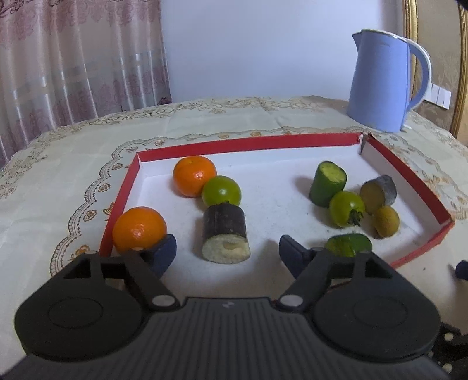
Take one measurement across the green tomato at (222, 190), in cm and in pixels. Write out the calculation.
Actual size ~ 3.4 cm
Edges: (201, 191), (241, 190)
Size in the image = sqrt((241 - 201)**2 + (191 - 190)**2) = 40 px
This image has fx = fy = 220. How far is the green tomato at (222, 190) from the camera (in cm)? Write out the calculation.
Distance = focal length * actual size / size in the image = 220 * 3.4 / 40 = 18.7 cm
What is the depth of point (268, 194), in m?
0.220
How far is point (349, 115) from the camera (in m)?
0.445
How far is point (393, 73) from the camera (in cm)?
31.9
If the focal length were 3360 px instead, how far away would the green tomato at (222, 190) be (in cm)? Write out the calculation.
Distance = focal length * actual size / size in the image = 3360 * 3.4 / 40 = 285.6 cm
